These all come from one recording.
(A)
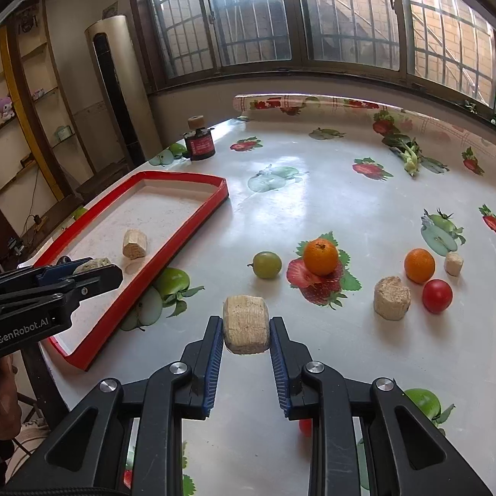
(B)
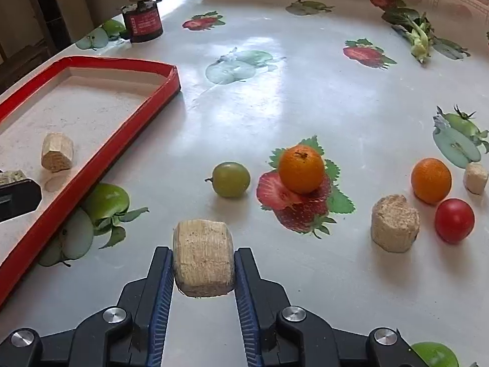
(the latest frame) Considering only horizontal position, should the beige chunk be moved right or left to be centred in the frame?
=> left
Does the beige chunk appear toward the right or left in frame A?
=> right
